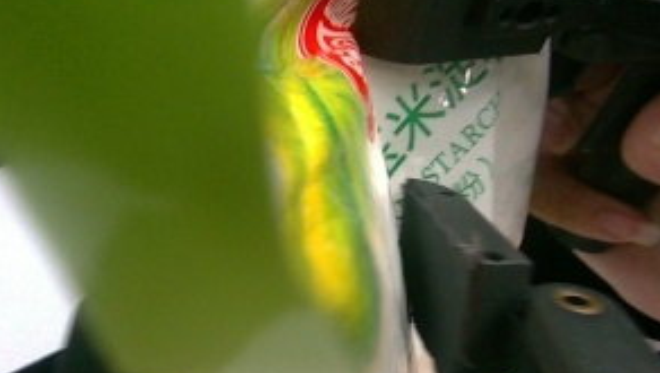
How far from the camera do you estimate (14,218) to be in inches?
16.64

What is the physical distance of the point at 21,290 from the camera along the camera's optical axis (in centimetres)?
35.0

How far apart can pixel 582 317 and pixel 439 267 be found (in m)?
0.025

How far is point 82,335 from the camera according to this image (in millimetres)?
73

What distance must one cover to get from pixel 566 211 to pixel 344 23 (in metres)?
0.119

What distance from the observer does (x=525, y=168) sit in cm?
14.2

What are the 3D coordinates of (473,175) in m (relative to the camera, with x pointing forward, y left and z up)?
(0.134, -0.037, 0.003)

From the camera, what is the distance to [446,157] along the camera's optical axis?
0.128 m

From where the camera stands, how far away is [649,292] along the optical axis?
0.183 metres

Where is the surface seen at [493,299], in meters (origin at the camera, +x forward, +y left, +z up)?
(0.090, -0.029, -0.020)

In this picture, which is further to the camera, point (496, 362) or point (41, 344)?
point (41, 344)

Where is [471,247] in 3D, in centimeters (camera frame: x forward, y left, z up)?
(9.2, -2.5, -1.1)

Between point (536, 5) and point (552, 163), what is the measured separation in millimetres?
97

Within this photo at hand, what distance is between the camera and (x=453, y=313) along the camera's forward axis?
0.095 metres

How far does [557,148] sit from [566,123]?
0.011 meters

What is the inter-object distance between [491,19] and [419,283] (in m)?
0.055

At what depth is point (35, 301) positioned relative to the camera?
34.2cm

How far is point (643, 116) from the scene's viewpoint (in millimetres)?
114

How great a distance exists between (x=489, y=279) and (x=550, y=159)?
0.097 m
